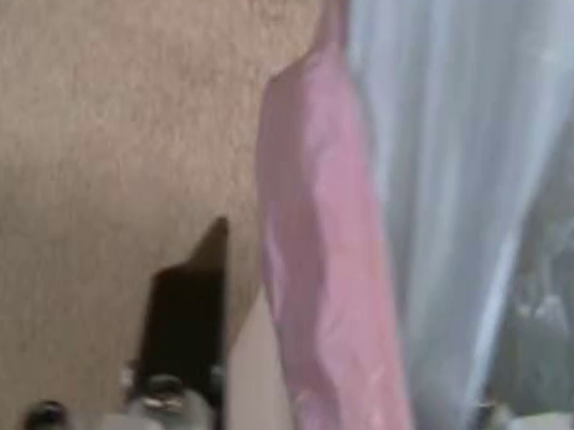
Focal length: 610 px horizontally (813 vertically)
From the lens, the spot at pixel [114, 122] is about 37.5 cm away.
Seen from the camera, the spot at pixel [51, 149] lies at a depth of 35.3 cm.
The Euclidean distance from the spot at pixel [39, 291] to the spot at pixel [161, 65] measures 14.2 cm.
